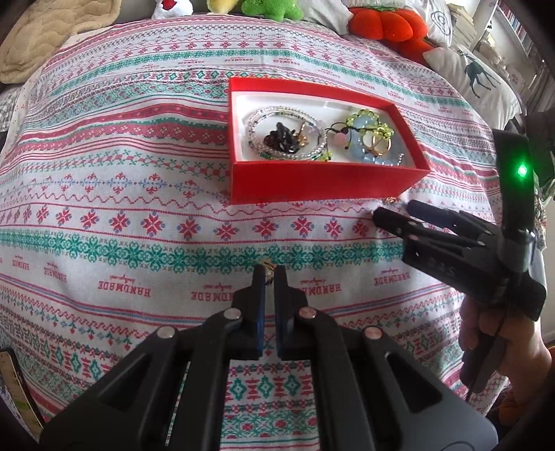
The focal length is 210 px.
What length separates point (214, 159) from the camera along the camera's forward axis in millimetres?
184

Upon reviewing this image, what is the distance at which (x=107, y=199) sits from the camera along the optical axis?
0.14 metres

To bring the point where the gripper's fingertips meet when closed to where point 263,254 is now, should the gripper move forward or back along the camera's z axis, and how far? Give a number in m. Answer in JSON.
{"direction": "forward", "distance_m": 0.022}

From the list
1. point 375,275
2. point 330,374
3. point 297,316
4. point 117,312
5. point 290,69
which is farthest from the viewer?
point 290,69

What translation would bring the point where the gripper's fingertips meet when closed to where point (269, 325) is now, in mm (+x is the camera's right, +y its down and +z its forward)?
(0, 36, 0)

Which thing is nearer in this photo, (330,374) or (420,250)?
(330,374)

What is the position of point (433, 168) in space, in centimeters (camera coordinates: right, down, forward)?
(23.5, -7.3, 23.3)

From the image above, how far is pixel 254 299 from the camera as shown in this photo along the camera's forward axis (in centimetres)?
8.8

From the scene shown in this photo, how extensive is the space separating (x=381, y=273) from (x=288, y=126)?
0.483ft

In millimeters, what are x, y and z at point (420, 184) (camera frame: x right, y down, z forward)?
(187, -43, 213)

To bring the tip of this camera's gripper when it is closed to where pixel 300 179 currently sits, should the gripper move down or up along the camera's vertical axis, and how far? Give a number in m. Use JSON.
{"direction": "up", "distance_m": 0.063}

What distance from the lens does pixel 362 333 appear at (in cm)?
6.6

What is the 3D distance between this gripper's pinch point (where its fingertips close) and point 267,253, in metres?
0.03

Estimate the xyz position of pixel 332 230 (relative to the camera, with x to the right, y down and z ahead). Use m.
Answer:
(0.053, 0.009, 0.172)

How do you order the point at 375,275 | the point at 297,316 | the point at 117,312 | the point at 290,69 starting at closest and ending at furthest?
the point at 297,316 < the point at 117,312 < the point at 375,275 < the point at 290,69

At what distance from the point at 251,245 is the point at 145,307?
90 millimetres

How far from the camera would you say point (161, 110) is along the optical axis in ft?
0.58

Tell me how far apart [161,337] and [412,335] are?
189 millimetres

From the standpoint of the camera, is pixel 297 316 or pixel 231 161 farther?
pixel 231 161

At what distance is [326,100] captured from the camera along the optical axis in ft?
0.59

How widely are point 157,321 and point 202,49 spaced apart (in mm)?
364

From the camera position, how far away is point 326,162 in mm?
133

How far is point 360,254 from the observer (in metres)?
0.17

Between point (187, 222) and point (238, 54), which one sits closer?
point (187, 222)

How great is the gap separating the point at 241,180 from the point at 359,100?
154mm

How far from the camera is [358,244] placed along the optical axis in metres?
0.17

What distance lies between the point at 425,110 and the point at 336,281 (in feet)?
1.33
